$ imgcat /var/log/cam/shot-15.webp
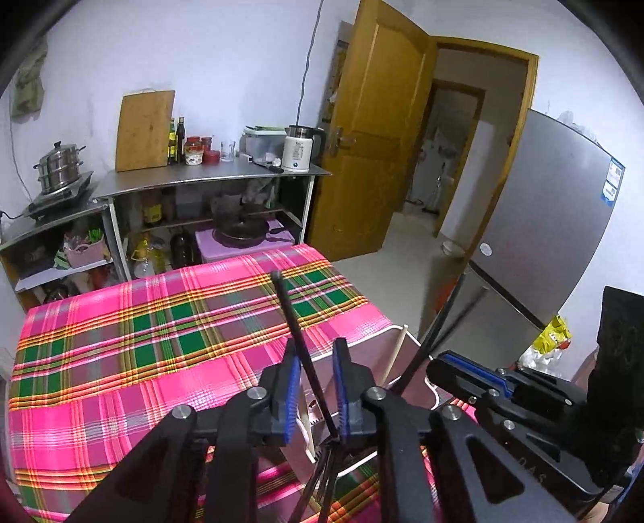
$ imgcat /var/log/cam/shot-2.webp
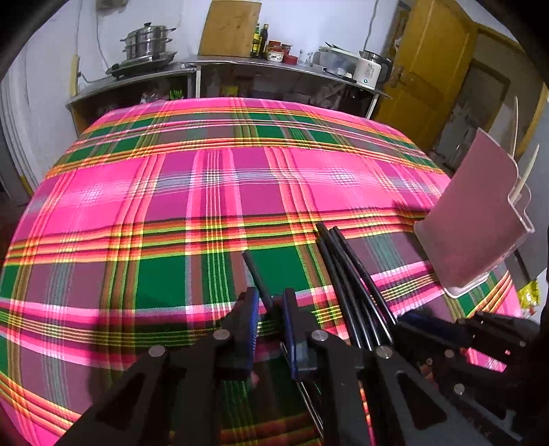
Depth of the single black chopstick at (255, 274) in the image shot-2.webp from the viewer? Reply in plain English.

The estimated depth of the single black chopstick at (255, 274) in the image shot-2.webp from the camera is 0.14 m.

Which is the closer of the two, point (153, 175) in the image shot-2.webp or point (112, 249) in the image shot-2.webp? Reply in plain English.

Weighing point (153, 175) in the image shot-2.webp against point (112, 249) in the image shot-2.webp for camera distance, the nearer is point (112, 249) in the image shot-2.webp.

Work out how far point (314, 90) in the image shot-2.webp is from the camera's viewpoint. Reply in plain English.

The camera depth at point (314, 90) in the image shot-2.webp is 1.16 m.

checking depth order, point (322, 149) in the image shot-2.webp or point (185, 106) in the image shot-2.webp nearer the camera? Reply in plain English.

When point (322, 149) in the image shot-2.webp and point (185, 106) in the image shot-2.webp are compared by distance to the camera, the closer is point (322, 149) in the image shot-2.webp.

